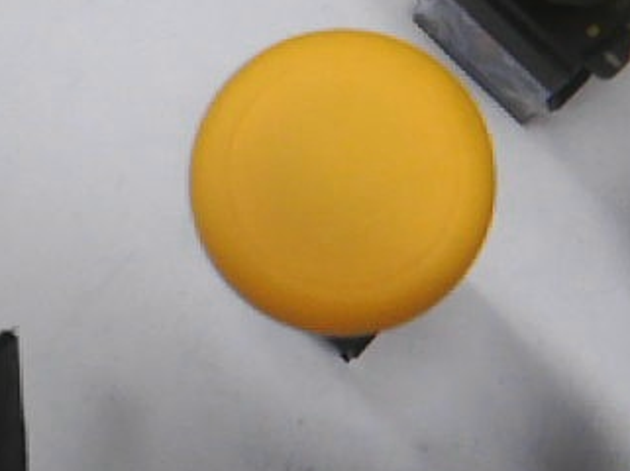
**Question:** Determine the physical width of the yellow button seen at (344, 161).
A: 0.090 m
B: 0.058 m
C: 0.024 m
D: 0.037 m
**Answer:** D

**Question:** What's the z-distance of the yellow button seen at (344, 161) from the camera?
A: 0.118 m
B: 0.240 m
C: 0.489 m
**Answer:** A

